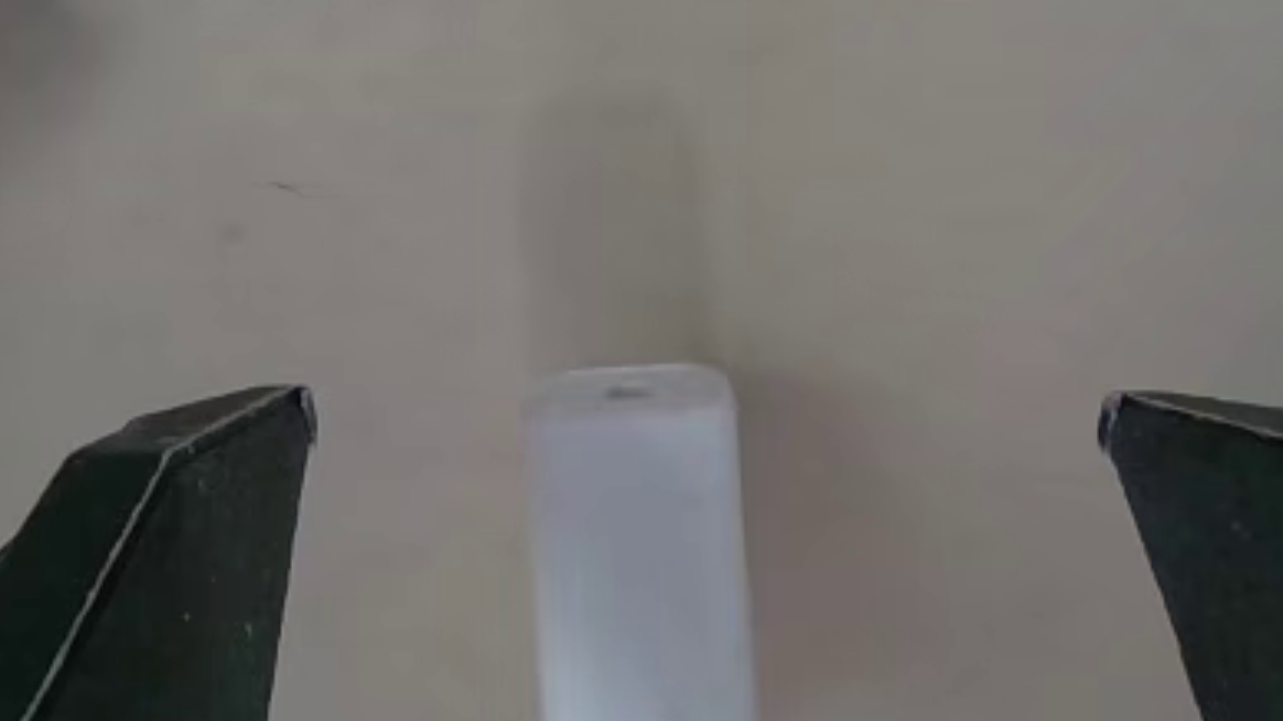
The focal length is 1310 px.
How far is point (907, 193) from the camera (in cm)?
16.2
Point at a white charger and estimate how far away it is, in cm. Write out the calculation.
Location: (646, 646)
Edge pixels: (538, 647), (753, 635)
Apparent size = sqrt((753 - 538)^2 + (647 - 635)^2) = 215 px
Real size ≈ 2.2 cm
Distance from the camera = focal length * real size / apparent size = 1310 * 2.2 / 215 = 13.4 cm
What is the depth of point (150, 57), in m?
0.159
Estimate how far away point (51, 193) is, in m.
0.159
